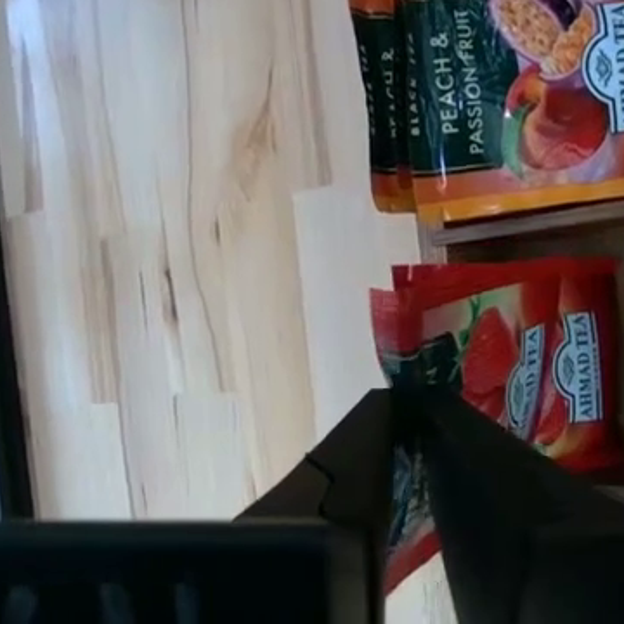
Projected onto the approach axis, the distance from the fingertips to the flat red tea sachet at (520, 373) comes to 3.4 centimeters.
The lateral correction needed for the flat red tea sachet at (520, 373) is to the right.
